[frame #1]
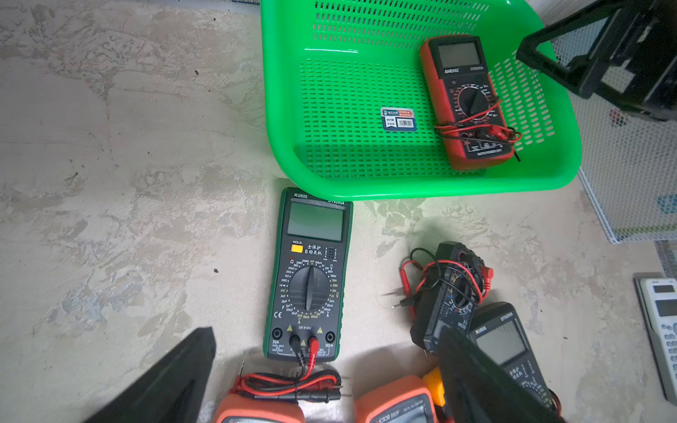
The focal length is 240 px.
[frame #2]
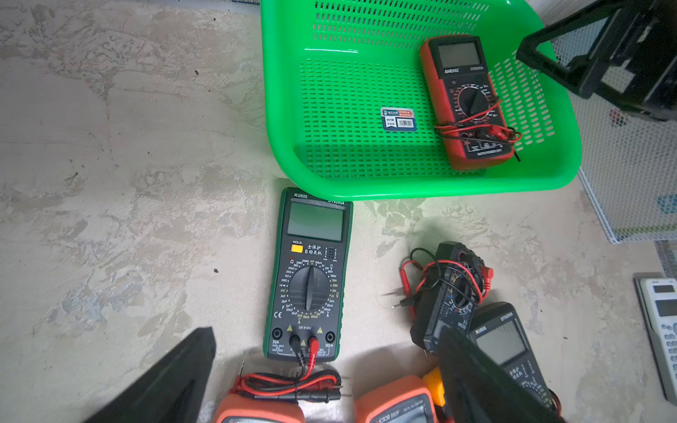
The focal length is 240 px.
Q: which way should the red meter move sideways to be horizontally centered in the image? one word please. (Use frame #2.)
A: Left.
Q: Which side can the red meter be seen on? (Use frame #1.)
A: Right.
